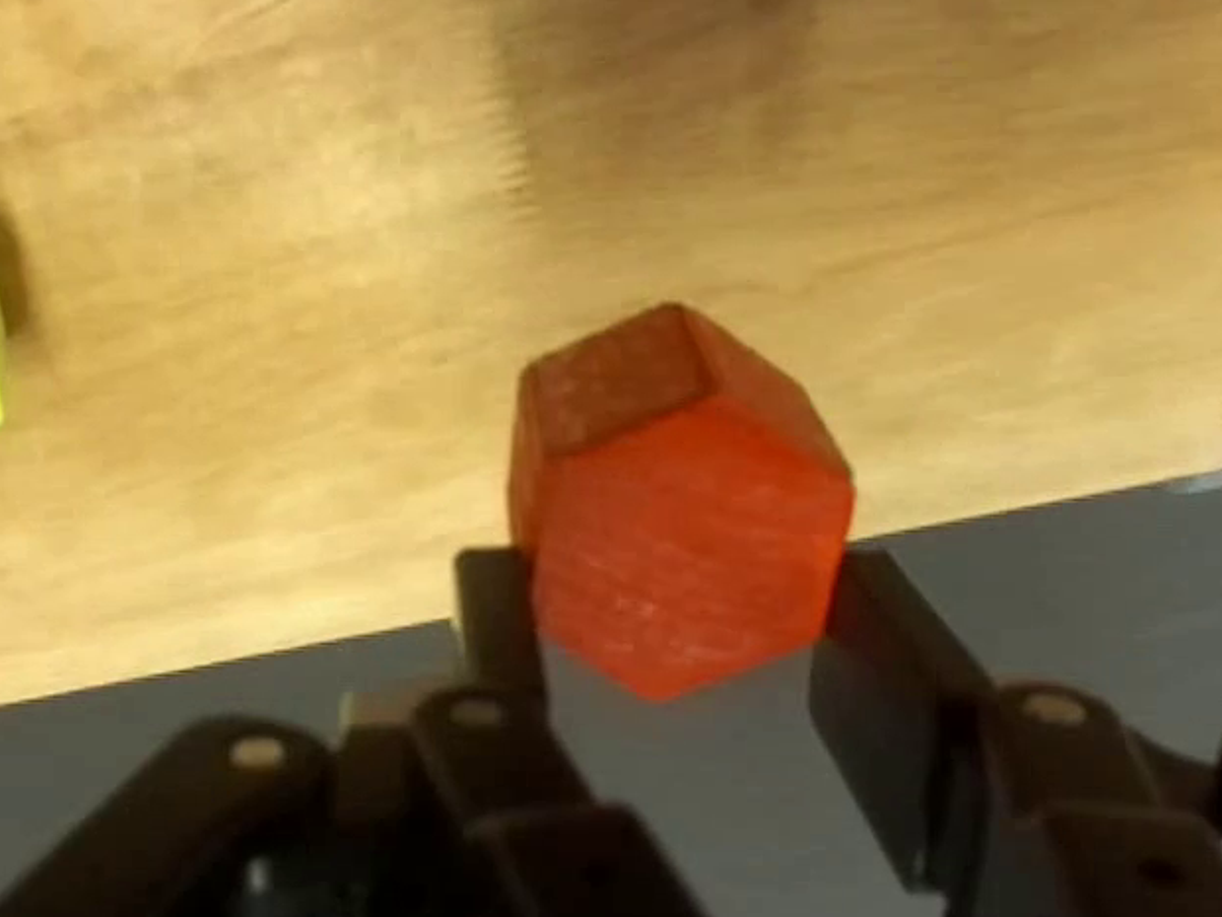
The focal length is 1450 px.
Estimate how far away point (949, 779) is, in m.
0.134
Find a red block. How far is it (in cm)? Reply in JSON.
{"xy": [680, 476], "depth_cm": 15.5}
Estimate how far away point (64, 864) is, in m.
0.103
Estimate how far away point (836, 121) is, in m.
0.262
